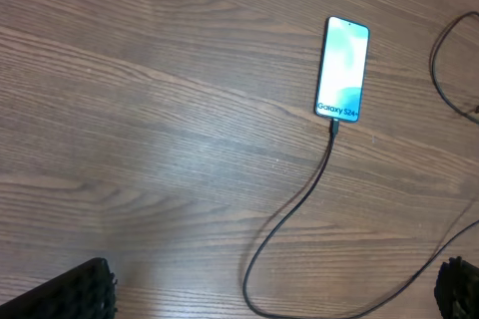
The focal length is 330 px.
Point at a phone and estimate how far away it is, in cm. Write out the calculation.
Pixel: (342, 69)
Edges: (336, 118), (348, 21)
Apparent span = sqrt((348 - 336)**2 + (118 - 21)**2) = 98 px
Actual span ~ 15.4 cm
Distance = focal length * actual span / apparent span = 330 * 15.4 / 98 = 51.9 cm
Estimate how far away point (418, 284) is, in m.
0.560
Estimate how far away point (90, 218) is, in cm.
39.9
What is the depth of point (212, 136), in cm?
44.6
